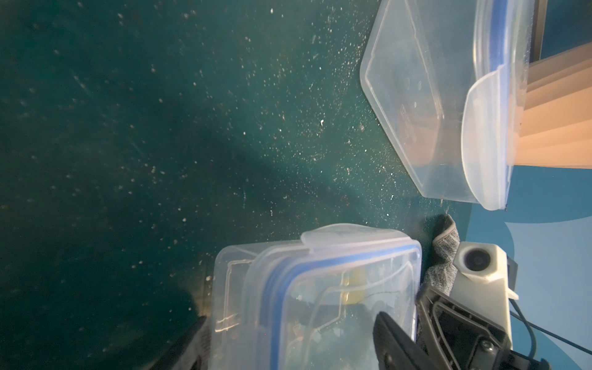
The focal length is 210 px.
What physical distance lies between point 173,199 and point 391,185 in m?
0.210

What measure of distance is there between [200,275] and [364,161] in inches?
6.01

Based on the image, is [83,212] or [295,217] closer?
[83,212]

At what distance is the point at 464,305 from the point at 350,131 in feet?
0.618

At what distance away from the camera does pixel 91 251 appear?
0.235 ft

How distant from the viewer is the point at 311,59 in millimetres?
130

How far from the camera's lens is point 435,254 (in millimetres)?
348

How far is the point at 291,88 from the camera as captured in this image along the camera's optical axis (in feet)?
0.399

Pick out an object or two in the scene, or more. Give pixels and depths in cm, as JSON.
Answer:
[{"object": "small box", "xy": [224, 275], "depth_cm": 10.4}]

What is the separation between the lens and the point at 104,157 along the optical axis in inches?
2.81

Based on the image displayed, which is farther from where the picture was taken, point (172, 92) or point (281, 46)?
point (281, 46)

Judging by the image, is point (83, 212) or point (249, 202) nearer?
point (83, 212)

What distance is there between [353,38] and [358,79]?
0.026m

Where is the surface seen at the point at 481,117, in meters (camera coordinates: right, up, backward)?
(0.128, 0.053, -0.140)

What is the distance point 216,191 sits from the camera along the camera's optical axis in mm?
98

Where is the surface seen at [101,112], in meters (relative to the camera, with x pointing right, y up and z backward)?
(-0.064, 0.028, -0.070)

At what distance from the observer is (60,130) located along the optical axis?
0.210 ft

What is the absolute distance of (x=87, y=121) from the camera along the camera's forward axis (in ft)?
0.222
